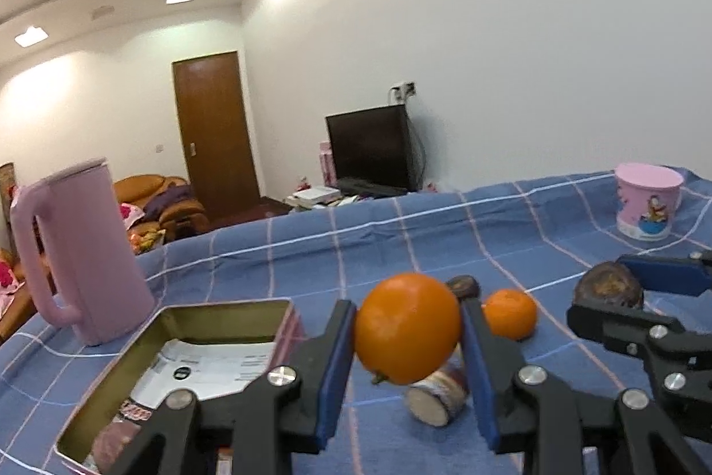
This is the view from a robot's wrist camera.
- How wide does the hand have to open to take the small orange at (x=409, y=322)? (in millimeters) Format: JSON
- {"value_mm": 33}
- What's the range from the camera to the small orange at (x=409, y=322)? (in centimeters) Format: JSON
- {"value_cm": 10.3}
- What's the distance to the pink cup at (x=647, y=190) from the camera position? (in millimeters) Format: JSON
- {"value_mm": 364}
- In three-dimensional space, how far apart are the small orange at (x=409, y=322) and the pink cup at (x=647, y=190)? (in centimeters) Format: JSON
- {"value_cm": 40.5}
